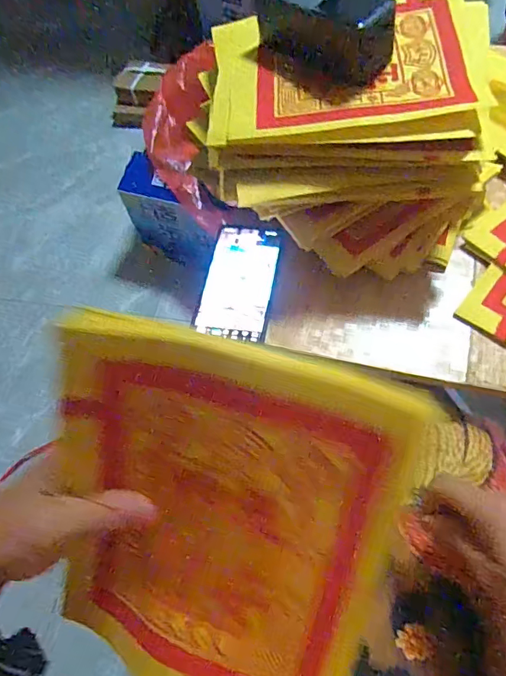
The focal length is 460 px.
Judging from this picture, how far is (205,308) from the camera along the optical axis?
48.7 cm

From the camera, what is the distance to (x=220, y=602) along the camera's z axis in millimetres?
376

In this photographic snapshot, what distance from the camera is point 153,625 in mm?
352

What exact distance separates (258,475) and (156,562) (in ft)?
0.361

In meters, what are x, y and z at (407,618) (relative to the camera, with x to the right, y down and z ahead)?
(0.131, 0.238, 0.396)

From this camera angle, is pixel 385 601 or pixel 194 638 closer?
pixel 194 638

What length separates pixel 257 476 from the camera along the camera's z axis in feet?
1.385

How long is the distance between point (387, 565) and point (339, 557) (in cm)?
4.4

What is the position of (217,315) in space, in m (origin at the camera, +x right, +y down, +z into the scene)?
(-0.036, -0.024, 0.476)

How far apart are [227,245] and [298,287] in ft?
0.318

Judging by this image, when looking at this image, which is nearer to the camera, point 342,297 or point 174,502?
point 174,502

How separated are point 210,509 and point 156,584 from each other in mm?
67

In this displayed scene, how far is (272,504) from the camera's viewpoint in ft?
1.382

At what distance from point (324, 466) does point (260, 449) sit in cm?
6.6

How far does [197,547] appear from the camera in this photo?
38.2 cm

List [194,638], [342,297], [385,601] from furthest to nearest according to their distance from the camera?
1. [342,297]
2. [385,601]
3. [194,638]

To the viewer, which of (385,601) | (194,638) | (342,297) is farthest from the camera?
(342,297)

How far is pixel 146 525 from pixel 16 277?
0.205 meters

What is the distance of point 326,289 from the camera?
0.495 meters

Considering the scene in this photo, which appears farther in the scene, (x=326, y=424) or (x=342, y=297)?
(x=342, y=297)

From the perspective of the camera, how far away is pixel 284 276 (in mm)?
486

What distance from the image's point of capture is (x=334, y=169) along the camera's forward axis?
456 mm

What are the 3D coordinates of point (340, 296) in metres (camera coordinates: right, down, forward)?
(0.094, -0.045, 0.498)
